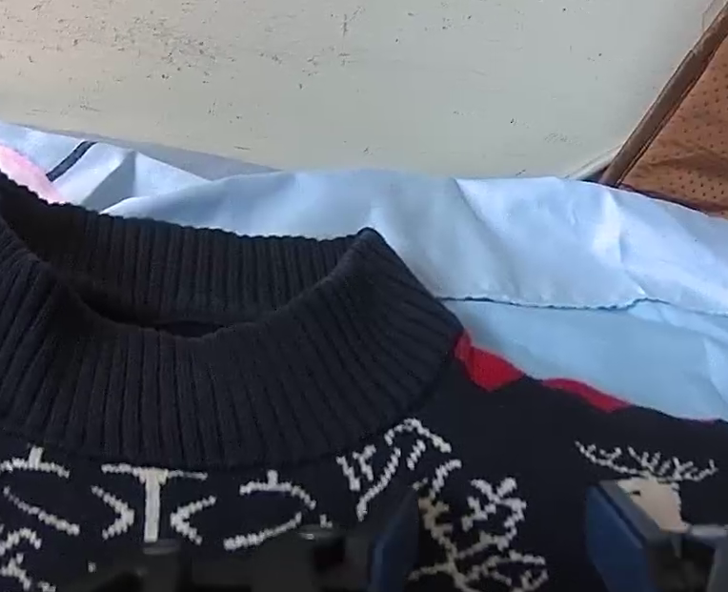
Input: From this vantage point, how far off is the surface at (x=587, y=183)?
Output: Maybe 0.327 meters.
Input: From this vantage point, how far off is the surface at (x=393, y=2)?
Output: Maybe 0.279 meters.
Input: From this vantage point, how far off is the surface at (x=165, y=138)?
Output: Maybe 0.300 meters.
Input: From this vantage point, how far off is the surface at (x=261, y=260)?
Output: Maybe 0.217 meters.
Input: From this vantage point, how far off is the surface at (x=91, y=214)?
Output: Maybe 0.209 meters.
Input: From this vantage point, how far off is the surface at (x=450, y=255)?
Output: Maybe 0.277 meters.
